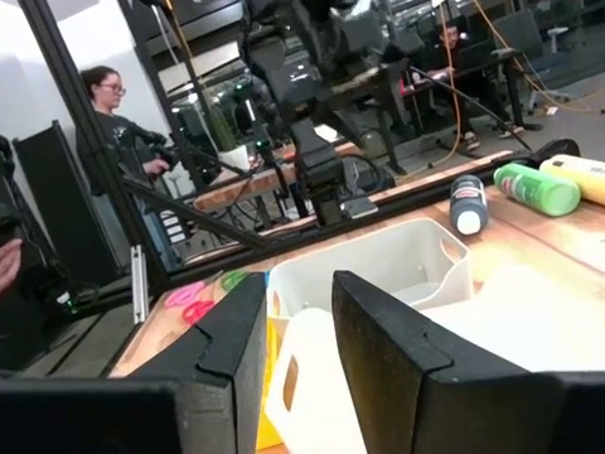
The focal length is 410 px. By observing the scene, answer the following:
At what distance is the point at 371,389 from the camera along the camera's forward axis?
0.084 metres

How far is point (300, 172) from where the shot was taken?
0.719 metres

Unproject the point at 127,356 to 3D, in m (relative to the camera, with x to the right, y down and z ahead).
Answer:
(-0.254, 0.188, 0.576)

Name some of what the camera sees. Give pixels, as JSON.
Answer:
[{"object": "person", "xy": [107, 93]}]

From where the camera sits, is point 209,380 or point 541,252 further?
point 541,252

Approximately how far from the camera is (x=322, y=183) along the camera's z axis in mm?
736

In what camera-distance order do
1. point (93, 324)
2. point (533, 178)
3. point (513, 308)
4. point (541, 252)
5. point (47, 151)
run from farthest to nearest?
point (47, 151) > point (93, 324) > point (533, 178) > point (541, 252) > point (513, 308)

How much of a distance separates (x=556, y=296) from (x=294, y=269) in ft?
0.869

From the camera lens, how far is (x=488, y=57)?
3688 millimetres

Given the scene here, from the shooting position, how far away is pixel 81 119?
69.9 centimetres

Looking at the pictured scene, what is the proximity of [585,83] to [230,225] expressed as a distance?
4487mm

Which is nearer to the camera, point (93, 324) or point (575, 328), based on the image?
point (575, 328)

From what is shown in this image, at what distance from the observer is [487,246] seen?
1.784ft

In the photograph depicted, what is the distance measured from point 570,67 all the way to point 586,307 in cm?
456.7

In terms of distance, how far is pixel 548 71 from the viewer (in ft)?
13.046

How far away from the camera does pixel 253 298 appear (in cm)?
8.9

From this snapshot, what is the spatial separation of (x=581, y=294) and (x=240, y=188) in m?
0.974

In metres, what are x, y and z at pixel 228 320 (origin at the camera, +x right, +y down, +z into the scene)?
(-0.014, 0.018, 0.077)
